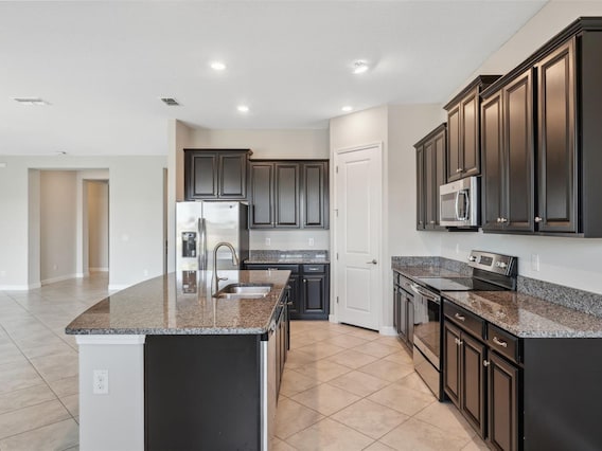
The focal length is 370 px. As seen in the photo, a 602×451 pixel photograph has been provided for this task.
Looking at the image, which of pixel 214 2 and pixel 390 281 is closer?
pixel 214 2

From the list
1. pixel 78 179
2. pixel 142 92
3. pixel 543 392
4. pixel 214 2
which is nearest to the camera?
pixel 543 392

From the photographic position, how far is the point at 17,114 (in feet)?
17.0

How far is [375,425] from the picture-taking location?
8.40ft

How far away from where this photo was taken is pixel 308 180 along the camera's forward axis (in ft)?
18.5

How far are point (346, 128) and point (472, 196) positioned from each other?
2655 millimetres

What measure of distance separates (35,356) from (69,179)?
6.73 metres

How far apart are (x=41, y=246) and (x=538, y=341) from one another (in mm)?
9973

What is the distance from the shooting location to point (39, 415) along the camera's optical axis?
2.79 metres

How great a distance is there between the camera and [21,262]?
8.12 metres

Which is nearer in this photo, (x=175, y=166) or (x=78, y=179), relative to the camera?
(x=175, y=166)

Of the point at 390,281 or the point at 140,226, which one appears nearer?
the point at 390,281

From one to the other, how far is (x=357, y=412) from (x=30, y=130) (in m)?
6.49

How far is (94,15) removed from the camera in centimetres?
272

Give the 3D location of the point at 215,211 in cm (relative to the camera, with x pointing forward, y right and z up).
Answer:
(501, -114, 19)

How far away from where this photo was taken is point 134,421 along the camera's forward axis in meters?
1.81

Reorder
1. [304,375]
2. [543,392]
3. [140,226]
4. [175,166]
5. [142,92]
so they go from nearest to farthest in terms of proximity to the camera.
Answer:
[543,392] < [304,375] < [142,92] < [175,166] < [140,226]

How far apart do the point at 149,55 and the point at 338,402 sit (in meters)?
3.35

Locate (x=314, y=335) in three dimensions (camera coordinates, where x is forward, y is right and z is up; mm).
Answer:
(4649, 169, -1371)

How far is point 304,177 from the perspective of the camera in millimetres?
5653

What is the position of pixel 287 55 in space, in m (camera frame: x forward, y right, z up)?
(3.34, -0.12, 1.52)

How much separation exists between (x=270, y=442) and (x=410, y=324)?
2.08 metres

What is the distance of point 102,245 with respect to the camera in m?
11.2
